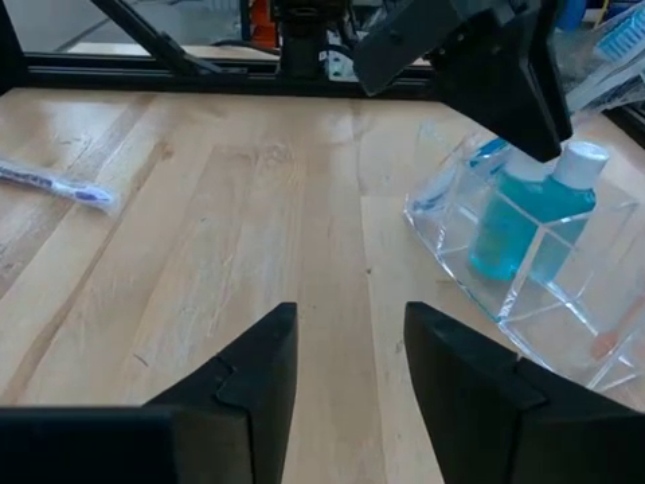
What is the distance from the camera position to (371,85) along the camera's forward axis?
190 millimetres

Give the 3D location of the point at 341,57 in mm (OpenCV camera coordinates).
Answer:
(23, -224, 526)

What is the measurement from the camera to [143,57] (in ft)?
1.789

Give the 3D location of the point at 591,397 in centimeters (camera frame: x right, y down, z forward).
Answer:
(3.8, 2.2, 6.2)

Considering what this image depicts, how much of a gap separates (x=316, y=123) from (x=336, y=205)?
0.504 feet

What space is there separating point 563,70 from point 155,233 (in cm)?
29.0

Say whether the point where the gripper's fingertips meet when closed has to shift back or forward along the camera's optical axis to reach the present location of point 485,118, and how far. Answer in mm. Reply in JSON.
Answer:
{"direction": "forward", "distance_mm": 121}

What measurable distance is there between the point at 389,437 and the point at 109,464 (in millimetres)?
199

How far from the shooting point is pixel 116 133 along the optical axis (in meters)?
0.441

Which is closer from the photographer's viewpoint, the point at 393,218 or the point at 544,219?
the point at 544,219

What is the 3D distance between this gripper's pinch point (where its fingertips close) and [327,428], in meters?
0.127

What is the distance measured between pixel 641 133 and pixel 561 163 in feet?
1.005

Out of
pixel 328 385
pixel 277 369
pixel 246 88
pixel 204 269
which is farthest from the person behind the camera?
pixel 246 88

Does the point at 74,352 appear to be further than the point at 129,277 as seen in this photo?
No

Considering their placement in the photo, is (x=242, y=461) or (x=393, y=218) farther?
(x=393, y=218)

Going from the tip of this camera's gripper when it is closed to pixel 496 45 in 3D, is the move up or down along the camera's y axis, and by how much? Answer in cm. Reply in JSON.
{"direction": "up", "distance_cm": 11.1}

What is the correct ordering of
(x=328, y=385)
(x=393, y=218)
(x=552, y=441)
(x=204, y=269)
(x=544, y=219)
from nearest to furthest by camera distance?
(x=552, y=441), (x=328, y=385), (x=544, y=219), (x=204, y=269), (x=393, y=218)

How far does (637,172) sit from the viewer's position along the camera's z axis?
41.9 centimetres

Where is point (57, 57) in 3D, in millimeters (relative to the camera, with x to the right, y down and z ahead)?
(-340, -237, 541)

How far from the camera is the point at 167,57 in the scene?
50.4 cm

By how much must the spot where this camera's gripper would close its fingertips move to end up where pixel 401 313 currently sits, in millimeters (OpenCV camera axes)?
(42, 26, 164)

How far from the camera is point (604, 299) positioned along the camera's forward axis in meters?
0.290

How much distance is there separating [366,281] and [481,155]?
0.369 ft

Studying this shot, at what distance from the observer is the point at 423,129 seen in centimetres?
47.4

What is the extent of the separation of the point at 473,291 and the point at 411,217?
80 millimetres

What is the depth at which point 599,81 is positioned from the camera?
0.810 feet

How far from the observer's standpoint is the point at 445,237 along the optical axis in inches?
12.76
